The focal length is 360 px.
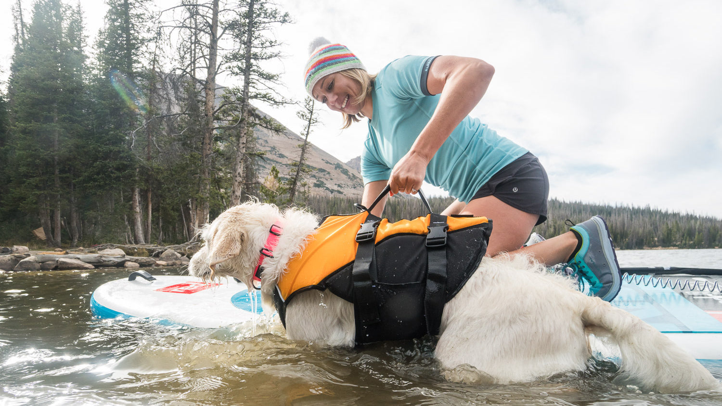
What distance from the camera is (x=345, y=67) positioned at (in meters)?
3.11

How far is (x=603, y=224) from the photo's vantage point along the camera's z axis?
3.24 m

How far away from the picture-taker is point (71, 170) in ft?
84.1

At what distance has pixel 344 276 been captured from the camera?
93.7 inches

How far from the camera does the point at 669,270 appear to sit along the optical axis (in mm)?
5852

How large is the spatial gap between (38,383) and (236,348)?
1174 millimetres

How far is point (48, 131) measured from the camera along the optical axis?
80.9 feet

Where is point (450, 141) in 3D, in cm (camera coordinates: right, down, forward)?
(74, -51, 300)

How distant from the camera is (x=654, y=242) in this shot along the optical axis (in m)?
32.7

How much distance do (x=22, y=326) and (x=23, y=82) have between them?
30.3 metres

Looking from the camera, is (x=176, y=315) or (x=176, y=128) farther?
(x=176, y=128)

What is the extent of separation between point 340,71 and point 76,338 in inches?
139

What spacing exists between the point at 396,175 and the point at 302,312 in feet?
3.92

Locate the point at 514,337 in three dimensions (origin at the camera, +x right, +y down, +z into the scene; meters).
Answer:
(0.87, 0.76, 2.04)

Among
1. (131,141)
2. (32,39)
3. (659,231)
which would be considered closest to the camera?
(131,141)

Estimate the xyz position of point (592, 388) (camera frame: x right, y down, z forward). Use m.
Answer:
(1.28, 1.03, 2.01)

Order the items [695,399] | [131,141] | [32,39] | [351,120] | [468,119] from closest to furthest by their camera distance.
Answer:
[695,399] → [468,119] → [351,120] → [131,141] → [32,39]

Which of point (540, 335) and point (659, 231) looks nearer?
point (540, 335)

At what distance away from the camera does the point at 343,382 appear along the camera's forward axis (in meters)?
2.16

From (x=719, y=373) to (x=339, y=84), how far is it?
11.2 ft

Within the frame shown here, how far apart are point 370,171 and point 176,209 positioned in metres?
32.6

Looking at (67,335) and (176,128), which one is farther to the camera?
(176,128)

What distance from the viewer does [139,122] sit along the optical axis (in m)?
24.7
